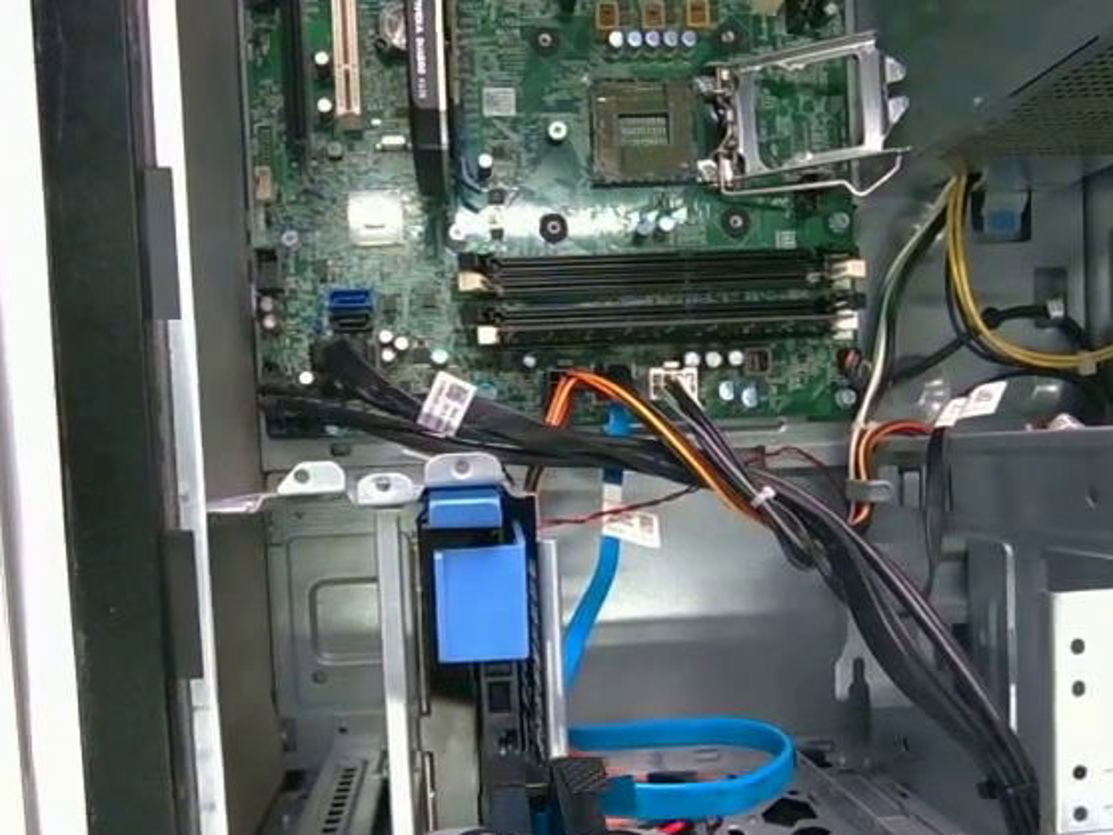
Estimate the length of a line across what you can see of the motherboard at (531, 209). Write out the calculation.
Real size ≈ 24.7 cm
Edges: (252, 209), (852, 209)
Size in pixels = 852 − 252 = 600 px
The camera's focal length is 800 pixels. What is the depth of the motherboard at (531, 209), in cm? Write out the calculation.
Depth = focal length × real size / size in pixels = 800 × 24.7 / 600 = 32.9 cm
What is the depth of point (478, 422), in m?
0.256
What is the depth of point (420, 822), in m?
0.192
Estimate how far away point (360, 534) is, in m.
0.336
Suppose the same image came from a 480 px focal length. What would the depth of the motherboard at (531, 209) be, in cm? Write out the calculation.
Depth = focal length × real size / size in pixels = 480 × 24.7 / 600 = 19.8 cm
